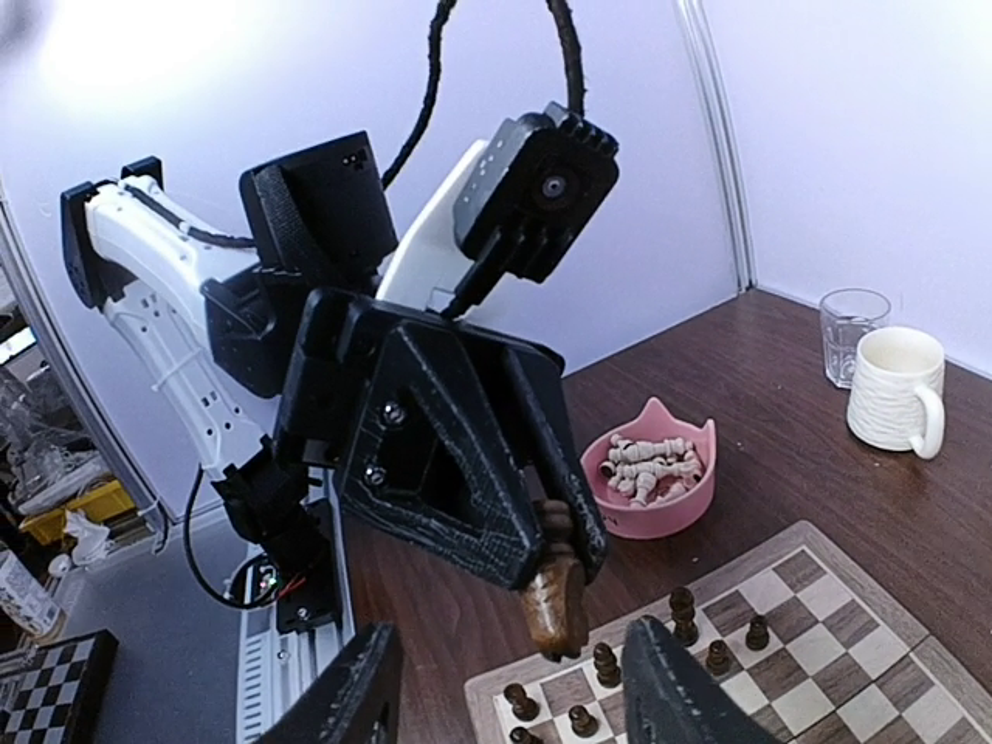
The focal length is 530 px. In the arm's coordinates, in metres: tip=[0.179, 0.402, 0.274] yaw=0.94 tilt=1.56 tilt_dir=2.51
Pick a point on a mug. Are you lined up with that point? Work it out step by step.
Mug: pixel (896, 392)
Where the gripper would land, going straight down: below the image
Error right in the image ≈ 0.303 m
Error up in the image ≈ 0.271 m
Image right, in the arm's axes = (cos(yaw), sin(yaw)) = (cos(0.94), sin(0.94)) = (0.590, 0.808)
Image up, in the arm's axes = (-sin(yaw), cos(yaw)) = (-0.808, 0.590)
Move = error right · image right + error up · image up = 0.303 · (0.590, 0.808) + 0.271 · (-0.808, 0.590) = (-0.040, 0.405) m
Goal = tip + move = (0.179, 0.402) + (-0.040, 0.405) = (0.139, 0.807) m
Distance to move = √((-0.040)² + 0.405²) = 0.407 m
Lined up (within 0.02 m)? 0.407 ≥ 0.02, so no
